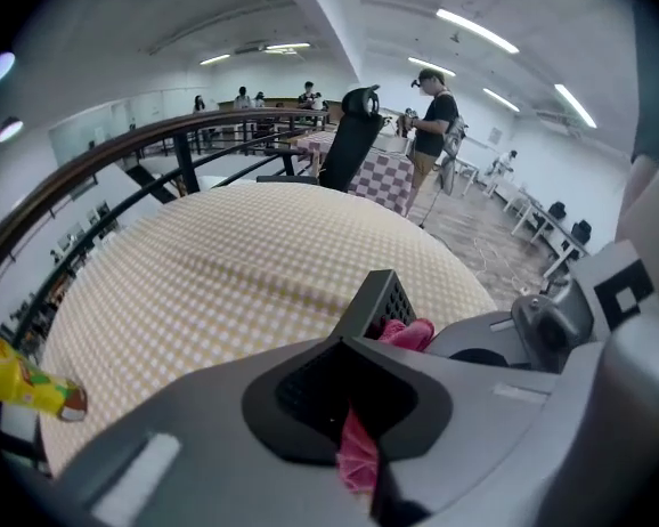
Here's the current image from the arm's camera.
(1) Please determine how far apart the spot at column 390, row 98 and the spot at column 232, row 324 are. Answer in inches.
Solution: 295.0
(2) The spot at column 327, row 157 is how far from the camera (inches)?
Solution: 40.1
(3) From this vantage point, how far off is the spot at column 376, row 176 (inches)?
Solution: 54.0
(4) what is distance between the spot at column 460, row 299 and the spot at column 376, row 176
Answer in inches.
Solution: 53.4
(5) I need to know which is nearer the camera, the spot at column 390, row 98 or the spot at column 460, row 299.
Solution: spot at column 460, row 299
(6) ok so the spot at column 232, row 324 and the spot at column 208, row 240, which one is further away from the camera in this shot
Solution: spot at column 208, row 240
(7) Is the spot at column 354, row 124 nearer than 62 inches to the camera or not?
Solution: yes
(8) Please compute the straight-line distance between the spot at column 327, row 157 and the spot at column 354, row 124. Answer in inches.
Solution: 11.8
